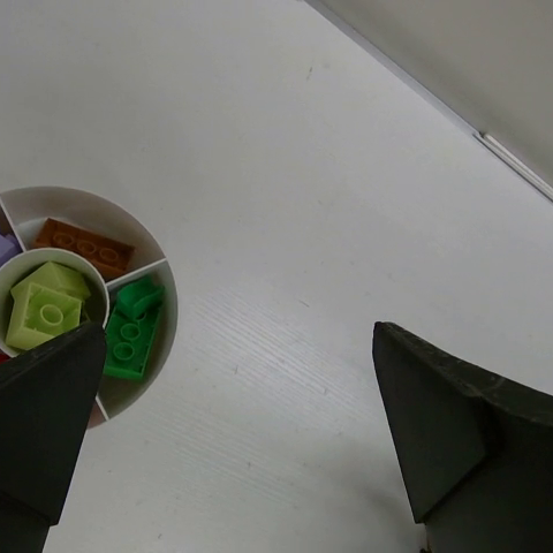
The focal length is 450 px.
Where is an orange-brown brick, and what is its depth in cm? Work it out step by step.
Pixel: (107, 254)
Edge pixels: (38, 234), (127, 266)
Size in the image = √((127 - 38)² + (266 - 234)²) = 95 px
Physical size ≈ 6.3 cm
Depth = focal length × physical size / size in the image = 450 × 6.3 / 95 = 29.8 cm
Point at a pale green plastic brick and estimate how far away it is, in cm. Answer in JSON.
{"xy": [44, 313], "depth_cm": 24.9}
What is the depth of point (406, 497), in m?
0.425
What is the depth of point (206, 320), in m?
0.381
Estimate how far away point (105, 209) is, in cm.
28.4
